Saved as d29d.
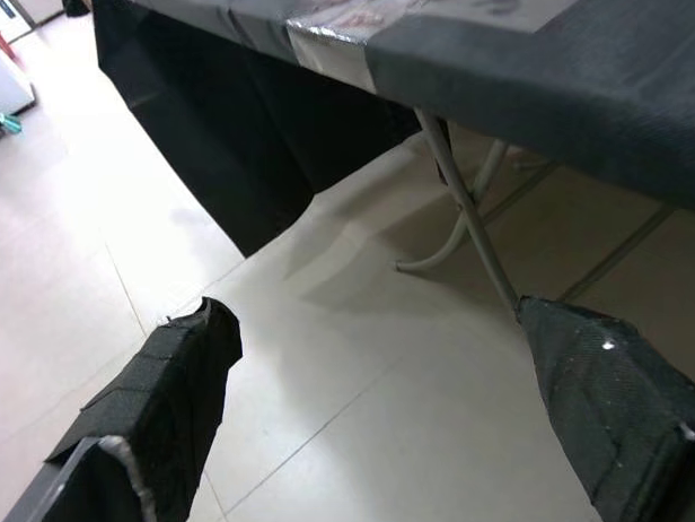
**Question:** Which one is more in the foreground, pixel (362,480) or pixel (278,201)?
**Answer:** Pixel (362,480), by the look of it.

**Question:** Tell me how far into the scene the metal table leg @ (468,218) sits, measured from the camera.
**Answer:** It's roughly 65.9 cm from the lens.

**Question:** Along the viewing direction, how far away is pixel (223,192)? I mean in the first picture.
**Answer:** Pixel (223,192) sits about 87.5 cm away.

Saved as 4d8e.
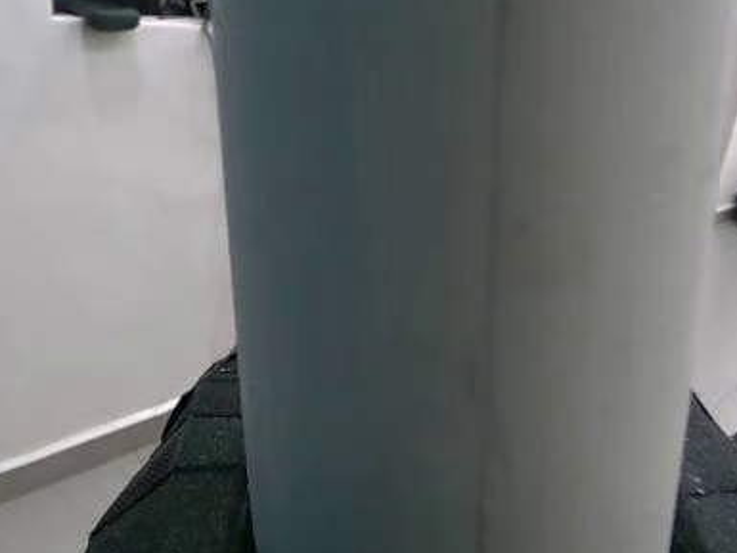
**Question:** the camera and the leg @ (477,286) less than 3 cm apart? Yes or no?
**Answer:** no

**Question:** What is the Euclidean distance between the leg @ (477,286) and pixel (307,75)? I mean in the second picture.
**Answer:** Straight line: 2.0 cm.

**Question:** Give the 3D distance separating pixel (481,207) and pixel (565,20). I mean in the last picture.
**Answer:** I get 1.4 cm.

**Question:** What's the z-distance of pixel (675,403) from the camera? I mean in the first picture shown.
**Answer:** Somewhere near 6.0 cm.

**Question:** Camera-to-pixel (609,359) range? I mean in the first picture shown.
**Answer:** Approximately 7.0 cm.

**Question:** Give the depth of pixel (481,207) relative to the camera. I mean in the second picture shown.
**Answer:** Close to 5.6 cm.

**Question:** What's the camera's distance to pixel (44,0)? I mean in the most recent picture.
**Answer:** It's about 100.2 cm away.

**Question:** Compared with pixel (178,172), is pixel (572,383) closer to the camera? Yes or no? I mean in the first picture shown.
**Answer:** yes

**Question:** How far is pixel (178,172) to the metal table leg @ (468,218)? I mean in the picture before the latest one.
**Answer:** The distance is about 52.6 cm.

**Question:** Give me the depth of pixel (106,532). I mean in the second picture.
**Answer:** Close to 6.3 cm.

